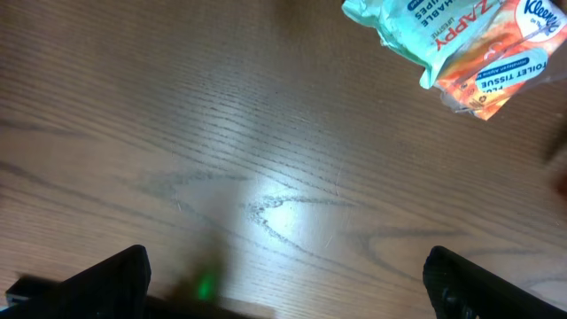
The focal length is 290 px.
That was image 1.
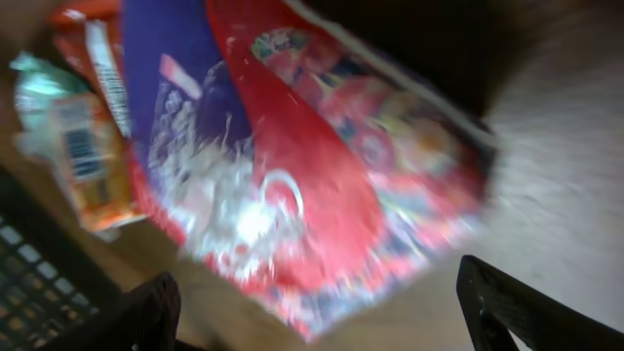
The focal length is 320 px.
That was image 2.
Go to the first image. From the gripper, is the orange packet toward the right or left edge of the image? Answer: right
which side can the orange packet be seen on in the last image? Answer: left
